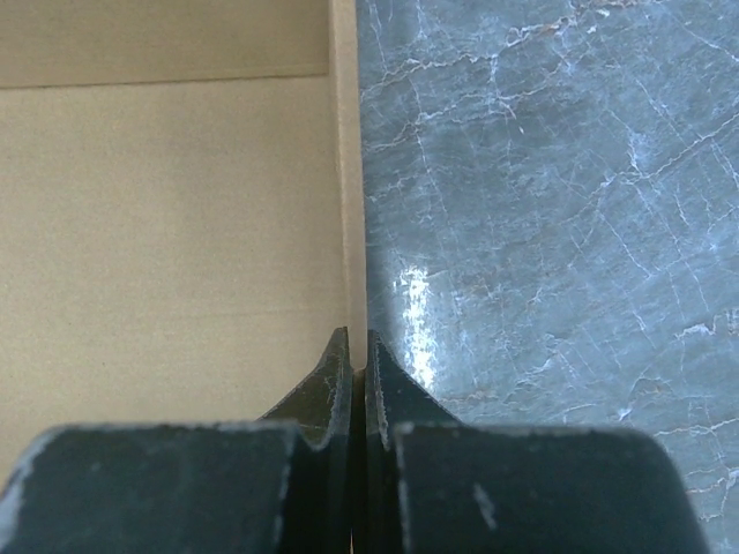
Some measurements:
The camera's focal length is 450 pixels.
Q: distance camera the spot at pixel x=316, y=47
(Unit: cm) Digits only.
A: 15.0
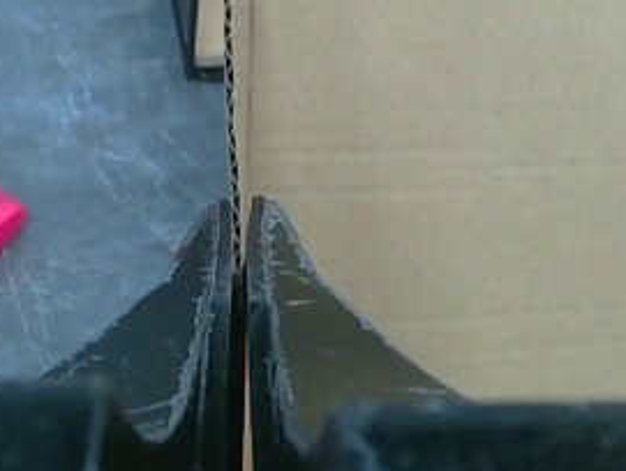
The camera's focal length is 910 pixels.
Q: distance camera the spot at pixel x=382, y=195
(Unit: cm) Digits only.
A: 18.2
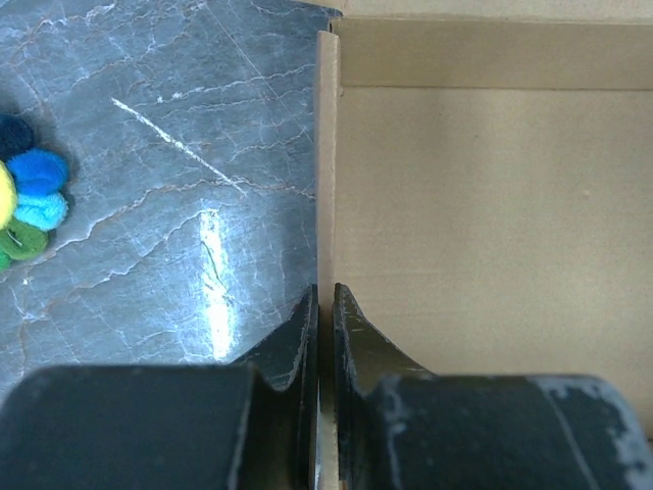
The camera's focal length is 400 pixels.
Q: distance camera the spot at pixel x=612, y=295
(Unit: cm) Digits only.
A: 19.0
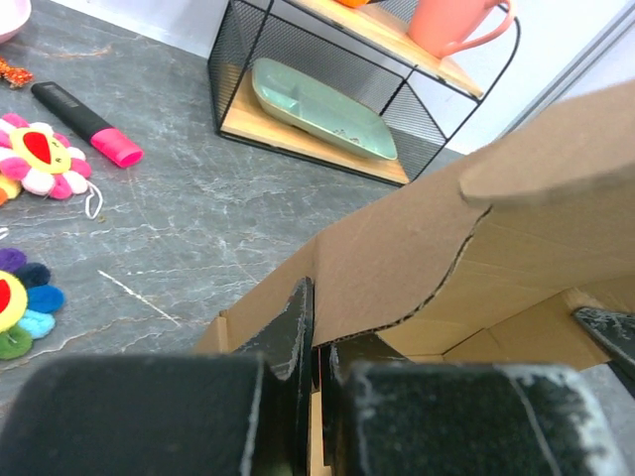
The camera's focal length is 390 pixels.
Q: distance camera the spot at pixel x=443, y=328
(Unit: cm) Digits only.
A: 32.1
